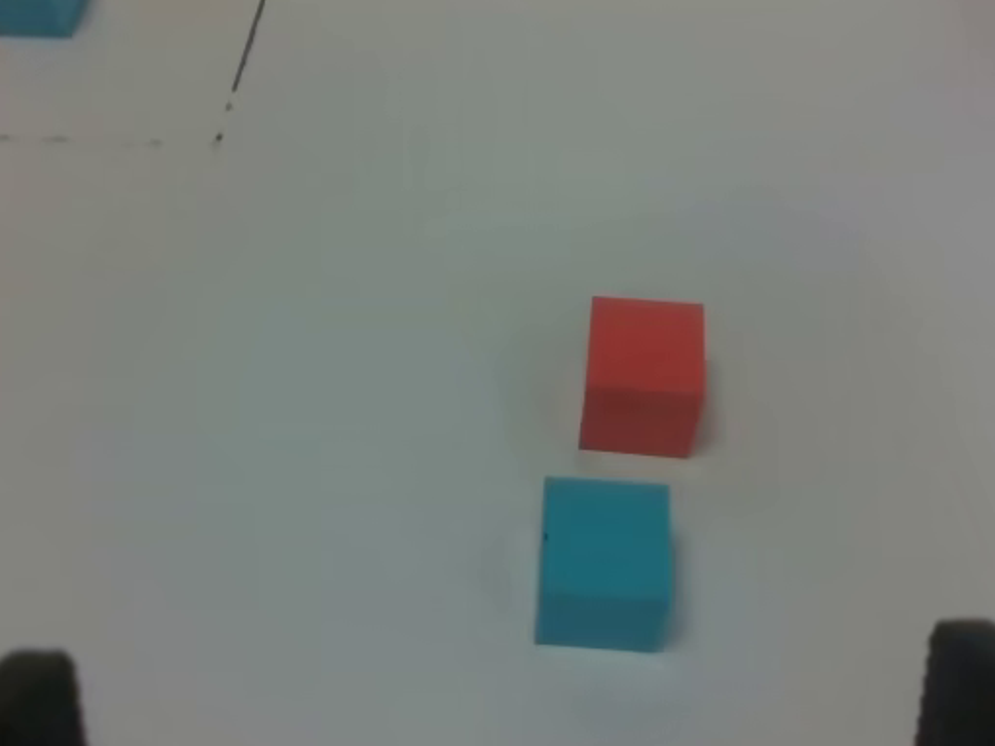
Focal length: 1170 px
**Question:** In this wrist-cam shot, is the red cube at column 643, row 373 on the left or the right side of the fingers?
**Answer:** It's right for the red cube at column 643, row 373.

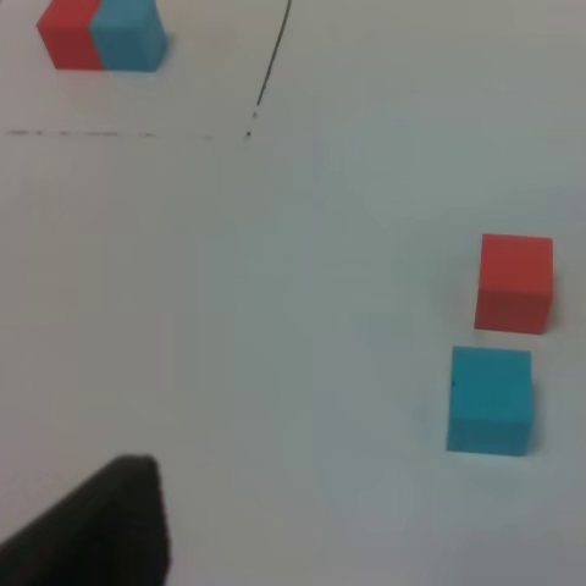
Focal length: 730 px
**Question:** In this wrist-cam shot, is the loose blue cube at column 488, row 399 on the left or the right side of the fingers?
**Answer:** It's right for the loose blue cube at column 488, row 399.

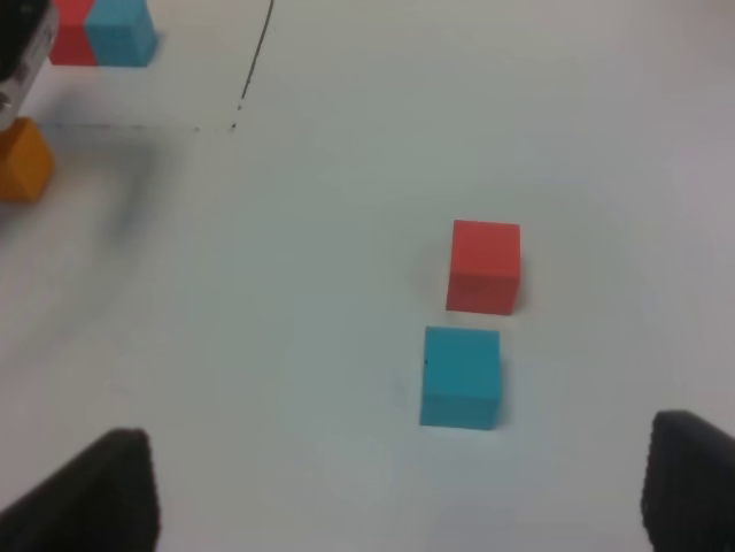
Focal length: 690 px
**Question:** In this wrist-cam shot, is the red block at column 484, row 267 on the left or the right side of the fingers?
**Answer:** It's right for the red block at column 484, row 267.

